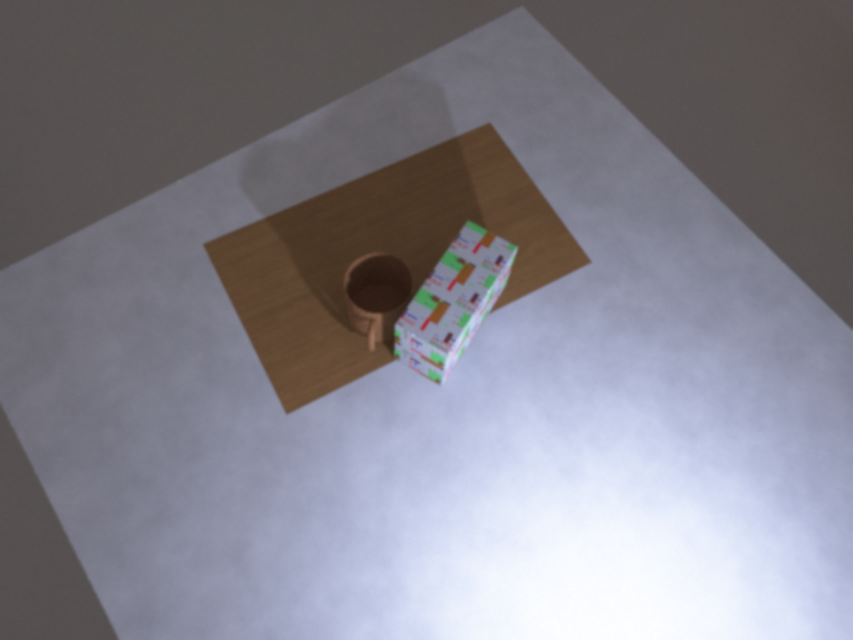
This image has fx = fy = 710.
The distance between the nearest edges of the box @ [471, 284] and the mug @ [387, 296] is 1.1 cm.
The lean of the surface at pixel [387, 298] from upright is 90 deg.
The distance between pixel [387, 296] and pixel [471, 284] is 16.6 cm.
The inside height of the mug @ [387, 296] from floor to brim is 9.1 cm.
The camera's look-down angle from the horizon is 65 deg.
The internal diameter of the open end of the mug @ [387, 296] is 9.2 cm.
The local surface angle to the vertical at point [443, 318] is 90 deg.
